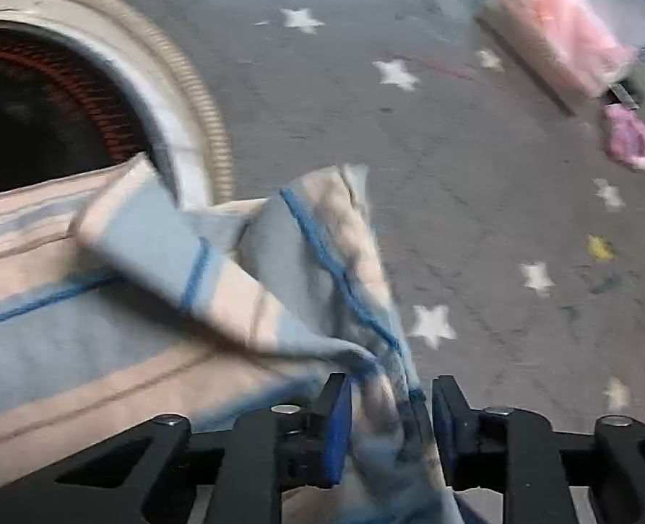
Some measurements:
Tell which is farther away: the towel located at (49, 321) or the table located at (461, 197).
The table, I'd say.
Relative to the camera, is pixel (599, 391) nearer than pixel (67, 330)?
no
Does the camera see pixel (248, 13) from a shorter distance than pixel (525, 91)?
yes
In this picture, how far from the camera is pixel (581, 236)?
I'd estimate 33.1 centimetres.
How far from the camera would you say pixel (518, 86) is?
Depth: 37.0 centimetres.
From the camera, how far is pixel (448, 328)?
The camera is 26.6 centimetres from pixel (448, 328).
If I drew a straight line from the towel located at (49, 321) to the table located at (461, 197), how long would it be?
approx 22.9 centimetres
